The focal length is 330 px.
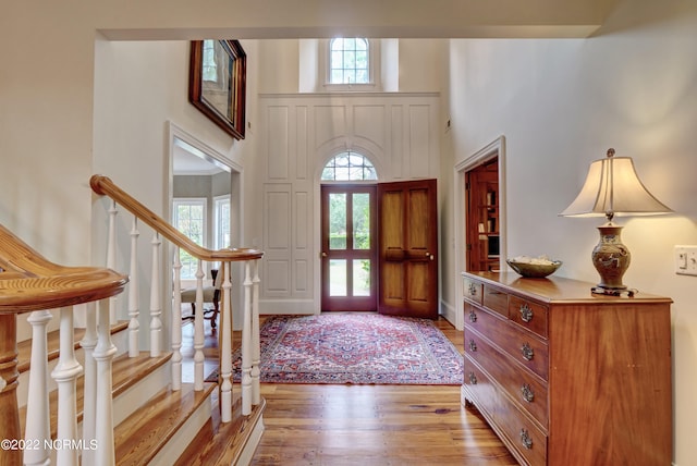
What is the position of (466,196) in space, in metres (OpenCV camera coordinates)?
(1.48, -0.46, 4.13)

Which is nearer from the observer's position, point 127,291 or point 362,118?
point 127,291

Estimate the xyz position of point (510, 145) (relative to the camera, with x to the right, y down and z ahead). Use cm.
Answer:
(139, -76, 284)

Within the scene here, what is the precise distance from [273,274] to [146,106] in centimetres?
301

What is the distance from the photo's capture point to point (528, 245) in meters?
2.58

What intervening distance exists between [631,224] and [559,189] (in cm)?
60

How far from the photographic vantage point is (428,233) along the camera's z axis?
454 centimetres

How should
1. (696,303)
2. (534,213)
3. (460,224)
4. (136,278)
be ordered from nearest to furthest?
1. (696,303)
2. (136,278)
3. (534,213)
4. (460,224)

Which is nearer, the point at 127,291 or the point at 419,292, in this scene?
the point at 127,291

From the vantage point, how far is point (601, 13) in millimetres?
1787

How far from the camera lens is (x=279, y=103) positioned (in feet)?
16.0

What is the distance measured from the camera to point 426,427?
2039 millimetres

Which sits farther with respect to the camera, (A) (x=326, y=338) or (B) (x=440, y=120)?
(B) (x=440, y=120)

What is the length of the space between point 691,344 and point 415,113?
419 centimetres

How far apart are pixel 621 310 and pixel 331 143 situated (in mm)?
4139

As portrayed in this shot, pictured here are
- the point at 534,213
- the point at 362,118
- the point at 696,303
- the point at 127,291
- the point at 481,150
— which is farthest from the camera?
the point at 362,118

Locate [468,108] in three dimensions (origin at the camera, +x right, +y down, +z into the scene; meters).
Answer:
(1.39, -1.44, 3.79)

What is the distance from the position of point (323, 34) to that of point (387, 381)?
8.19ft

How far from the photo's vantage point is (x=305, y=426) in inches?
80.6

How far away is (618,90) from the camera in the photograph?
1701mm

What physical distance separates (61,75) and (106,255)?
0.98m

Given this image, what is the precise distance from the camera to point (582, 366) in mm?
1344

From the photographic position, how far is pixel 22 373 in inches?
47.9
